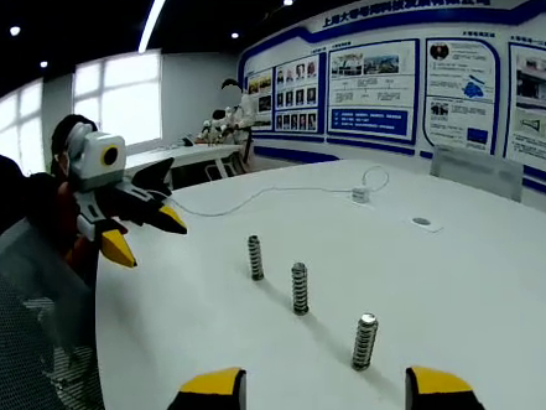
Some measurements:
Does pixel x=261, y=84 fall at a range of less than 600 centimeters from the camera? Write 1 for yes and 0 for no. Answer: 1
Checking: how far is pixel x=250, y=378 from my camera right now (centimeters)? Answer: Around 18.6 centimeters.
Is pixel x=478, y=349 or is pixel x=313, y=253 the farther one from the camera? Answer: Pixel x=313, y=253.
What is the distance between the camera and pixel x=398, y=67 (centimeters)? Answer: Around 201.8 centimeters.
how much farther is pixel x=507, y=69 compared to pixel x=260, y=399
In centimeters, please. Answer: Around 101.3 centimeters.
